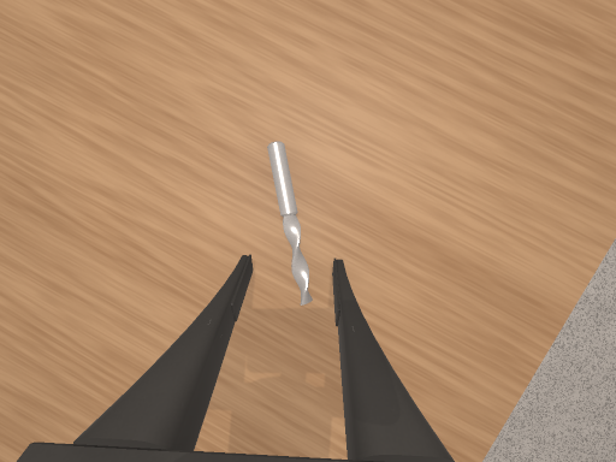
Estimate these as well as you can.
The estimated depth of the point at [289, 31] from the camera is 142 millimeters.
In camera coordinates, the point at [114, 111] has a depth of 149 millimeters.
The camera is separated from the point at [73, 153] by 151 millimeters.
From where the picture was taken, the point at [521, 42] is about 136 millimeters away.
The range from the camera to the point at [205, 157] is 147 millimeters.
